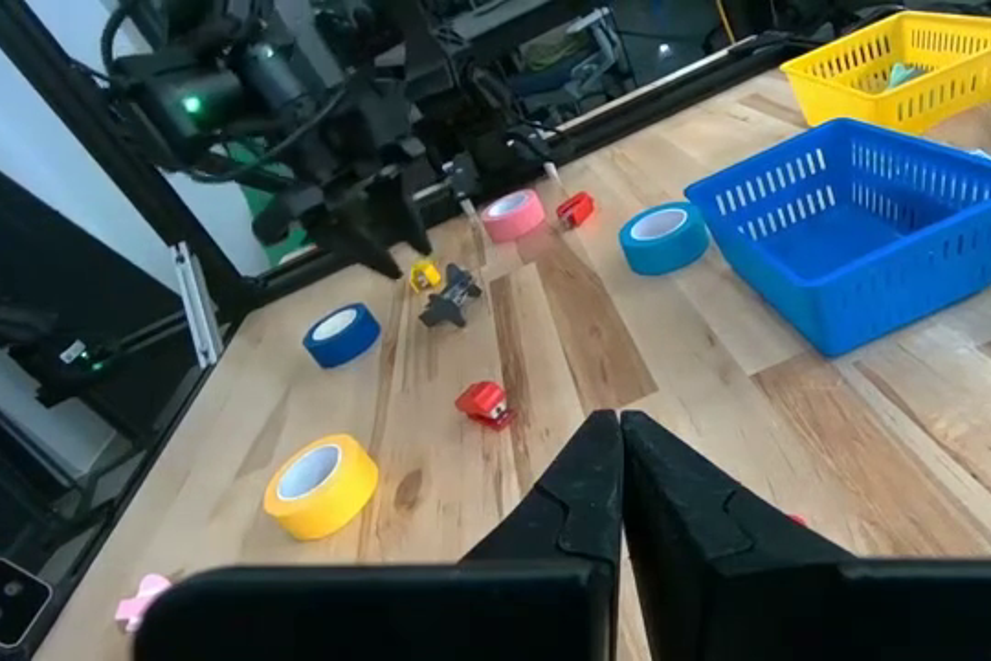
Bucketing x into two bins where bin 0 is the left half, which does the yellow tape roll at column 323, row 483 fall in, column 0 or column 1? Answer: column 0
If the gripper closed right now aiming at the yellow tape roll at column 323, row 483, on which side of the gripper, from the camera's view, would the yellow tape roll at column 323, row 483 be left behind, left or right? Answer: left
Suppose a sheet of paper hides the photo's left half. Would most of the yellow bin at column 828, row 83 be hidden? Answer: no
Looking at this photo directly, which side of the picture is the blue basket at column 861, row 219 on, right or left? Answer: right
